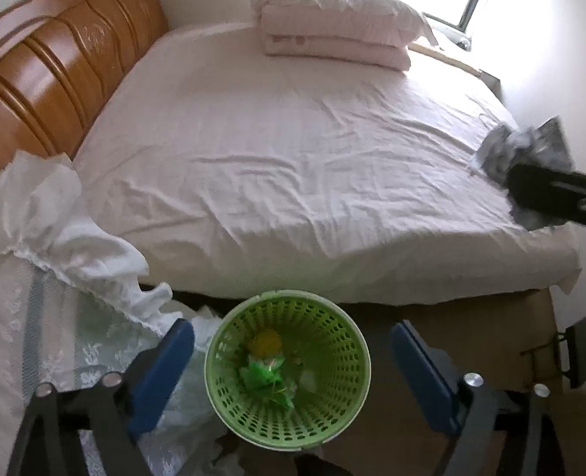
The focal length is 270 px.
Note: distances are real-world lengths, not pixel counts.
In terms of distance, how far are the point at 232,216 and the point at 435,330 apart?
2.901 ft

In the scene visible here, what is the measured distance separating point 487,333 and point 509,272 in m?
0.46

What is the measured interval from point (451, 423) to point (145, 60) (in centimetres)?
135.1

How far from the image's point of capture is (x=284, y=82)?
80.3 centimetres

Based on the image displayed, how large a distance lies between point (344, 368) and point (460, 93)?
4.268 ft

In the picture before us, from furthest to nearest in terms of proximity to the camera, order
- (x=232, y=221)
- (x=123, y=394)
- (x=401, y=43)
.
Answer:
(x=401, y=43), (x=232, y=221), (x=123, y=394)

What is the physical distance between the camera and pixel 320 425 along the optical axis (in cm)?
39.0

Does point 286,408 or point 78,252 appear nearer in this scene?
point 78,252

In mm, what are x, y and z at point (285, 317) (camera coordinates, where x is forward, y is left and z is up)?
(543, 16, -163)

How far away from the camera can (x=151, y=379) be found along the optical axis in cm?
7.8

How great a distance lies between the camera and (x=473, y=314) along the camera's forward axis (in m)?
0.96

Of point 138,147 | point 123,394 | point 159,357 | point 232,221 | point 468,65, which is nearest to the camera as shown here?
point 123,394

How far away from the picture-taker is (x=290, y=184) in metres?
0.58

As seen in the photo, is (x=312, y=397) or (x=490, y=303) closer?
(x=312, y=397)

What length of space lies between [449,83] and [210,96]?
1.11 meters

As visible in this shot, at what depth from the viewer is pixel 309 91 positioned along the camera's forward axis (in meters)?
0.79

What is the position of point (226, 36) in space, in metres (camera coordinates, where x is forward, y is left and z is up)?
(0.987, 0.309, 0.958)

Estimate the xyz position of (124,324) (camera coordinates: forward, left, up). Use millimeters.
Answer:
(256, 194, -96)

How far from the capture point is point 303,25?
0.78 m

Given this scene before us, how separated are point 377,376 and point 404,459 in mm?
379

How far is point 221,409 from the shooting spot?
344 millimetres

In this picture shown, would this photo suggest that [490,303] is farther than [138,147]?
Yes

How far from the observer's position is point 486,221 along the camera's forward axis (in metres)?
0.59
